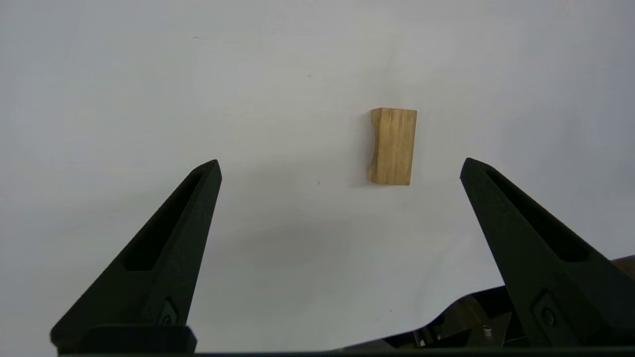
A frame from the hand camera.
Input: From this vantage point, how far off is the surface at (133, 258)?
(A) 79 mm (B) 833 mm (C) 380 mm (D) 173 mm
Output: (A) 79 mm
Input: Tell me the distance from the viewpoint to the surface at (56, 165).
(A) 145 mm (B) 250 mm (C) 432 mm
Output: (B) 250 mm
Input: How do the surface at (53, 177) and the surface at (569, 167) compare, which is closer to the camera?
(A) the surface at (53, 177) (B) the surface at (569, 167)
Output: (A) the surface at (53, 177)
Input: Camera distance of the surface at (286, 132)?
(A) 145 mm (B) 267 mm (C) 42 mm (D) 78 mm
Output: (B) 267 mm
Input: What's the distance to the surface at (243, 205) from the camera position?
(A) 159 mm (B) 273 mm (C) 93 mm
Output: (B) 273 mm
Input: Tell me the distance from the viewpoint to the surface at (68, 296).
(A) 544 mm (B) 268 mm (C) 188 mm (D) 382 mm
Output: (B) 268 mm
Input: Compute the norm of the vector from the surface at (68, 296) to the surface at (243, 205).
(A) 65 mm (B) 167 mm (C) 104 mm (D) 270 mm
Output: (B) 167 mm
